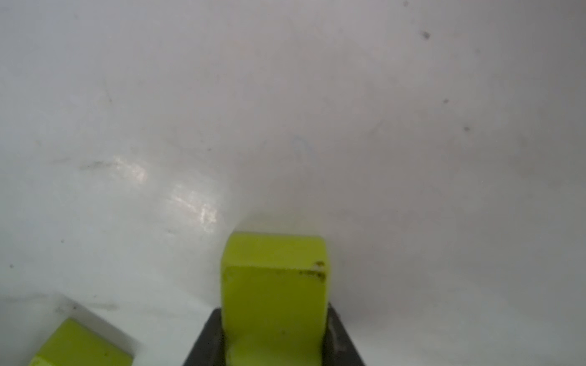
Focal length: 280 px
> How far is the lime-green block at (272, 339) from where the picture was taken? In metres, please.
Approximately 0.082m.
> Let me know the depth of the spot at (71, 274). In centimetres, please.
Roughly 9.6cm from the viewpoint.
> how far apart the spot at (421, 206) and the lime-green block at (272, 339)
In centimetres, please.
Roughly 5.6cm in a straight line.
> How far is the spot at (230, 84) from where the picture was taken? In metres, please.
Its depth is about 0.072m.
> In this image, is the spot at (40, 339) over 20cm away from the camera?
Nope.
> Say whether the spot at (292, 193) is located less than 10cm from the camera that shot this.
Yep.
